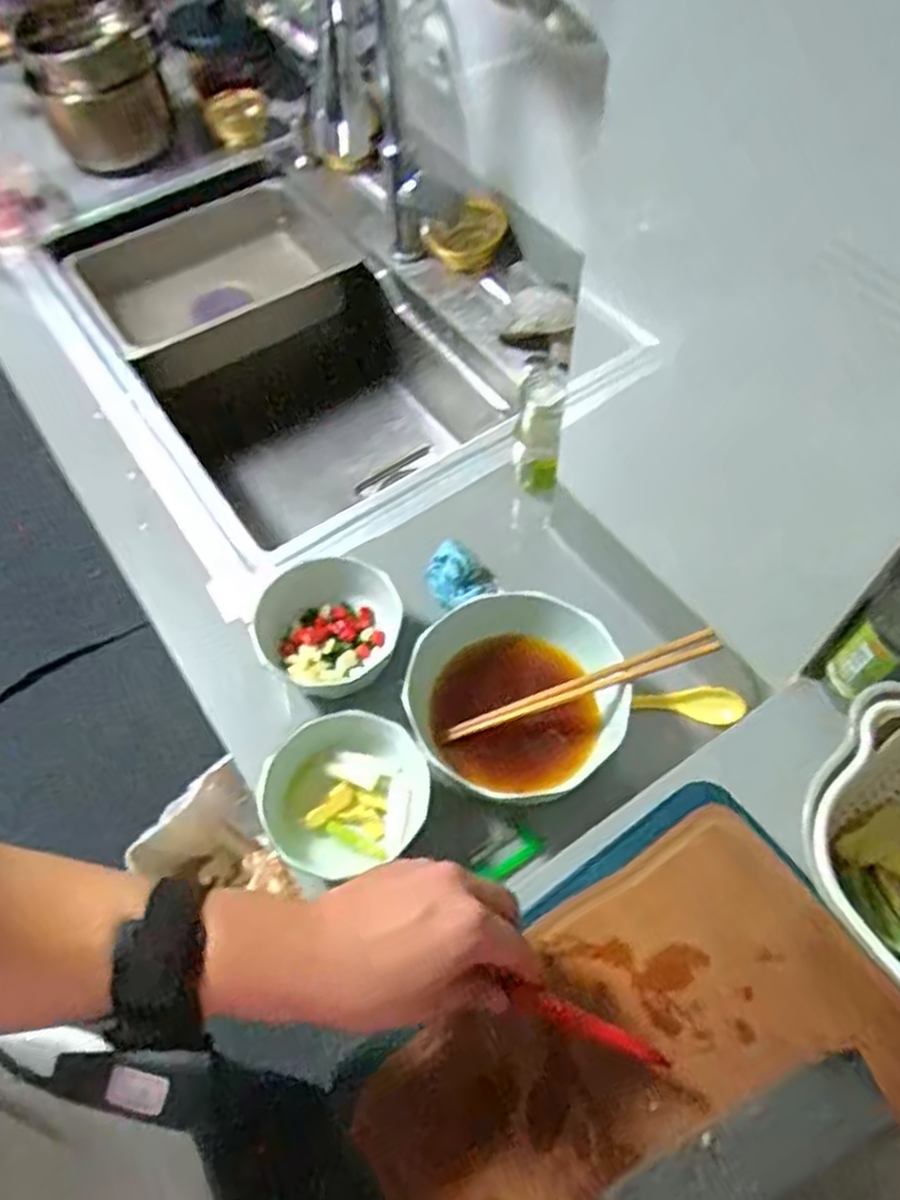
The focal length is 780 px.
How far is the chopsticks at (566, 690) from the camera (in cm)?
62.3
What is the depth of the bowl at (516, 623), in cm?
65.4
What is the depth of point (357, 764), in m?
0.596
